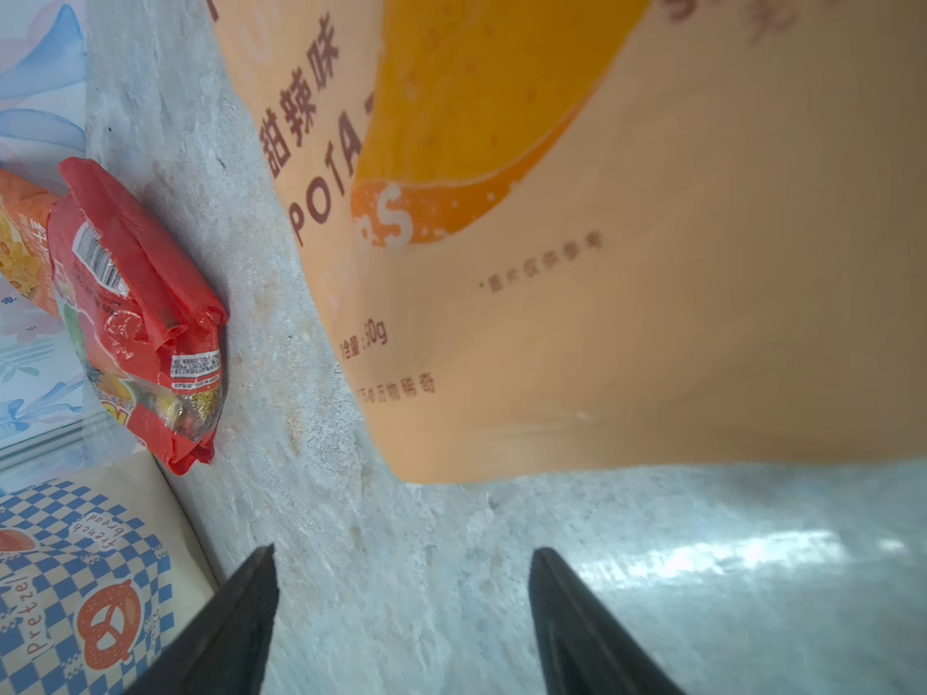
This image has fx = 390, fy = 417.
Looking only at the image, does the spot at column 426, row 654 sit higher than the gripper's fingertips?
no

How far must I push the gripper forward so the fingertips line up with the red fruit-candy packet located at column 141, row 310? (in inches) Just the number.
5.3

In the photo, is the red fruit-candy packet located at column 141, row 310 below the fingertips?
no

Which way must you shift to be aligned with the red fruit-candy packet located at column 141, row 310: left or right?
left

